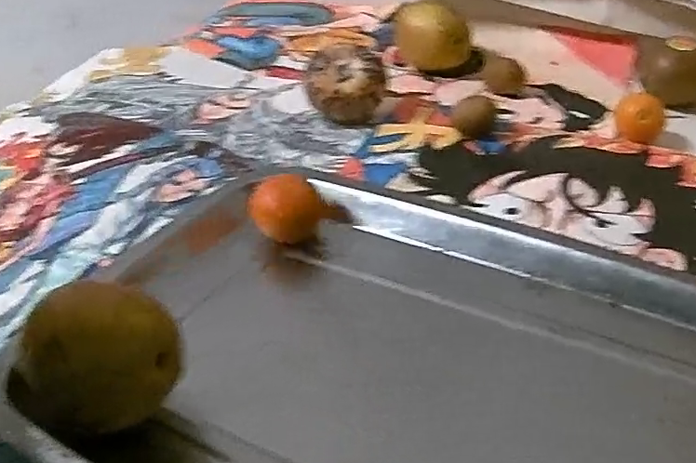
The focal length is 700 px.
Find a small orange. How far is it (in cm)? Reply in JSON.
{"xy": [285, 205], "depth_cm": 31.0}
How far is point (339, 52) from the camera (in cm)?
39.6
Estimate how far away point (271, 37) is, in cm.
52.1
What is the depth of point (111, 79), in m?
0.44
